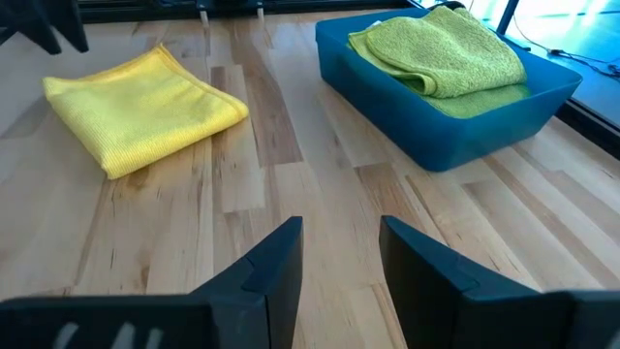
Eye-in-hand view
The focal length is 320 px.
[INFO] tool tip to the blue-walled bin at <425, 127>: 19.9 centimetres
